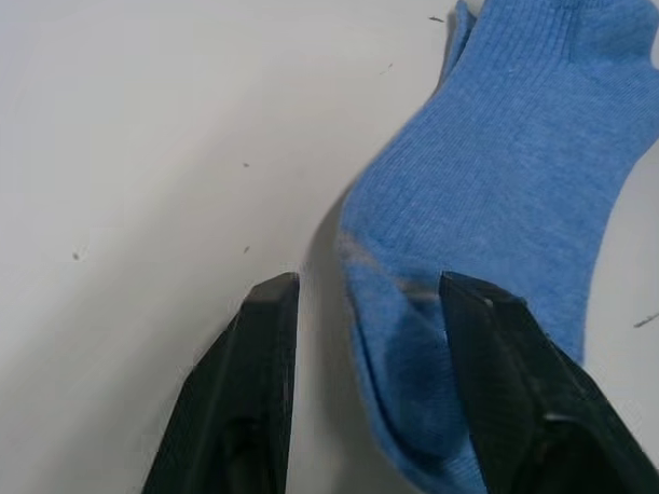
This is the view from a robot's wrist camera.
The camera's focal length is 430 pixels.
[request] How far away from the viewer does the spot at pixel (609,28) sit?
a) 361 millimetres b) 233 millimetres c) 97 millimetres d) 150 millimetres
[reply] d
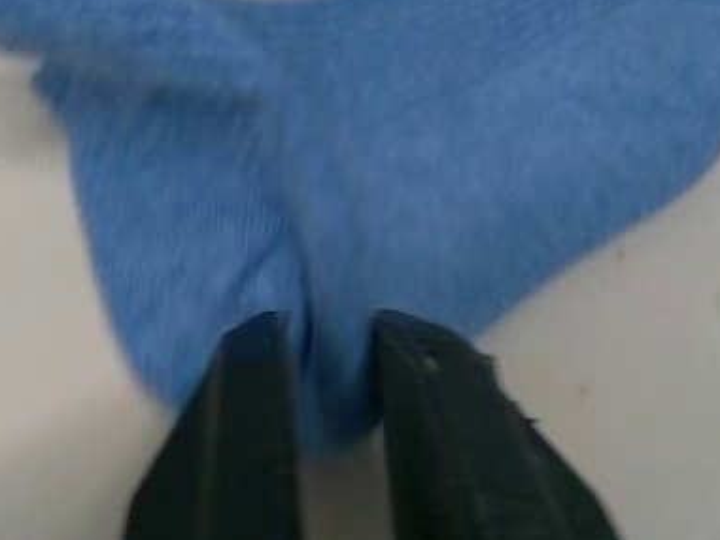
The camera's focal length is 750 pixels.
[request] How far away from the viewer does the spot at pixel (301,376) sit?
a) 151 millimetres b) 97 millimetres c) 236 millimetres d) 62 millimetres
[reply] b
